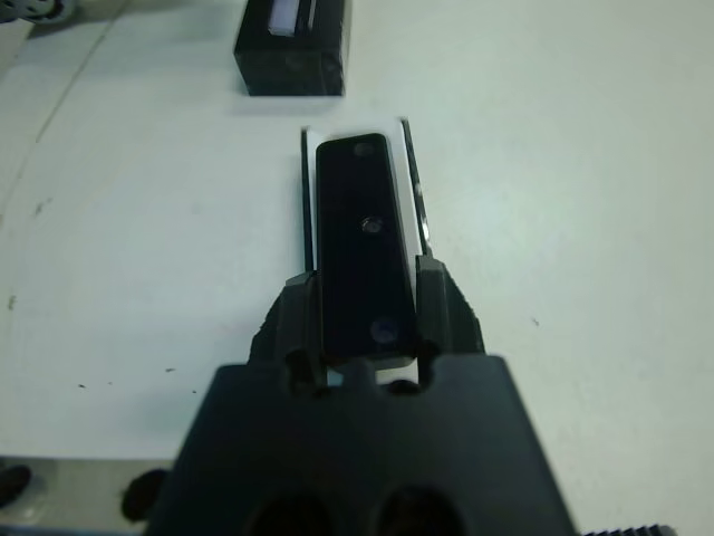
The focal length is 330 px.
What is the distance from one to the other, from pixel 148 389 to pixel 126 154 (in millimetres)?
125

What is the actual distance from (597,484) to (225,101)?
0.251 m

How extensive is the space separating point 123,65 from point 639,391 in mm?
321

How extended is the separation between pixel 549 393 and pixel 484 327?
0.035 m

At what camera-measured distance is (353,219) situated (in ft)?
0.409

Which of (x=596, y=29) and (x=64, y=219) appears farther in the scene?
(x=596, y=29)

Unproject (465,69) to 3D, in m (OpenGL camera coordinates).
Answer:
(0.057, 0.127, -0.193)

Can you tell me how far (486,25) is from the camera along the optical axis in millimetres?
206

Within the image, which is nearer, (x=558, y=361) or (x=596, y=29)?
(x=558, y=361)

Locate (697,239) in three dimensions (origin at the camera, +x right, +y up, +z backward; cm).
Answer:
(15.7, 2.2, -15.4)

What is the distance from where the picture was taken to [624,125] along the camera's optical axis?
17.8 centimetres

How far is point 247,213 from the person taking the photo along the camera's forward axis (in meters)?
0.162

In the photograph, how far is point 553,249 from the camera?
0.504 feet

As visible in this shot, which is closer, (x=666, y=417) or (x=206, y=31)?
(x=666, y=417)

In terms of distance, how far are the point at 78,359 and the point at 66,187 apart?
0.094 meters

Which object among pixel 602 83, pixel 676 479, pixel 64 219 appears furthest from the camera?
pixel 602 83

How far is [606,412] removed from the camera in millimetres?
129

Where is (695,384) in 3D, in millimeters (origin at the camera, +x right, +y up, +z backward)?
(134, -40, -132)

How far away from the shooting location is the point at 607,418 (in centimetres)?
12.9

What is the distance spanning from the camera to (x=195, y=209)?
16.3 centimetres

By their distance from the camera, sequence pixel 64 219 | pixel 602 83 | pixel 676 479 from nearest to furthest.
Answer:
pixel 676 479 → pixel 64 219 → pixel 602 83

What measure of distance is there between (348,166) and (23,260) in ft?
0.534

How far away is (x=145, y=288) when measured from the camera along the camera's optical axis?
14.9 cm
